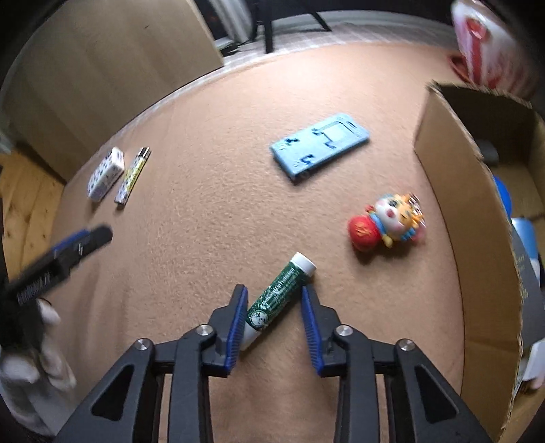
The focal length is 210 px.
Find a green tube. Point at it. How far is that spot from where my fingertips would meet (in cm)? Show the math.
Where the fingertips would meet: at (275, 294), depth ≈ 12.9 cm
Green tube: at (299, 270), depth ≈ 11.8 cm
Ahead = object depth - fingertip depth = 11.8 - 12.9 = -1.1 cm
Right of the fingertips ≈ 1.4 cm
Down from the fingertips ≈ -1.8 cm
Total distance = √(ahead² + right² + down²) = √((-1.1)² + 1.4² + (-1.8)²) = 2.5 cm
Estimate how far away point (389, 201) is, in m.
0.113
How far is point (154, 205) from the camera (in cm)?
19.3
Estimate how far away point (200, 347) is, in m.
0.066
